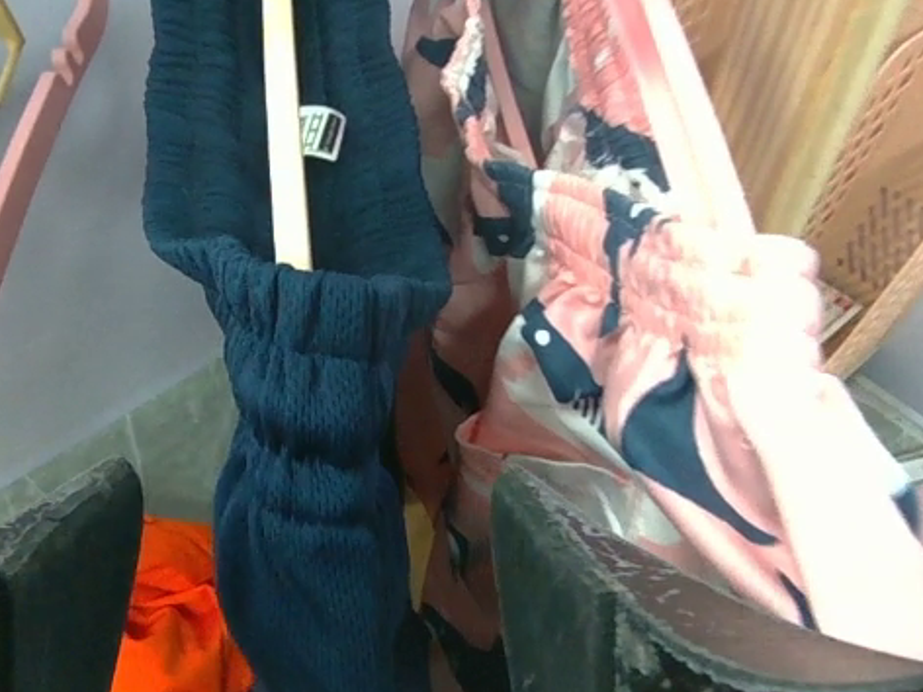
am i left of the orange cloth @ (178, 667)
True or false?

false

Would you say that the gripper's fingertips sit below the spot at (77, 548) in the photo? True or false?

false

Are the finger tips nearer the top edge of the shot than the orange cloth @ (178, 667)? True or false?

true

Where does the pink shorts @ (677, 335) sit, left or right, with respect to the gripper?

right

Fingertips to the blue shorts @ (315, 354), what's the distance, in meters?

0.04

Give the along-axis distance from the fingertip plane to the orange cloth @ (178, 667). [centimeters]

9

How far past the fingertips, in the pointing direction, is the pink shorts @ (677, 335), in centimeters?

3

